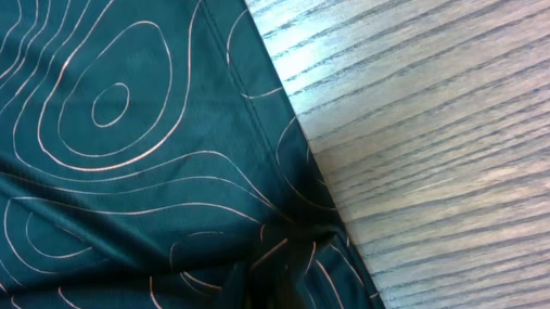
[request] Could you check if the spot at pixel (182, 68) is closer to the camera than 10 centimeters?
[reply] Nope.
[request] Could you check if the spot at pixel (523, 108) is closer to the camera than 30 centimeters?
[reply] Yep.
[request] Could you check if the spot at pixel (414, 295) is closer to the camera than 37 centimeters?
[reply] Yep.
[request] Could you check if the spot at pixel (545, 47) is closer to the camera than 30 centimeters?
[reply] Yep.
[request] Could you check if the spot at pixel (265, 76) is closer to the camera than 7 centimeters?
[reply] Nope.
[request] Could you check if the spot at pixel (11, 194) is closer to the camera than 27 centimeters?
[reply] Yep.
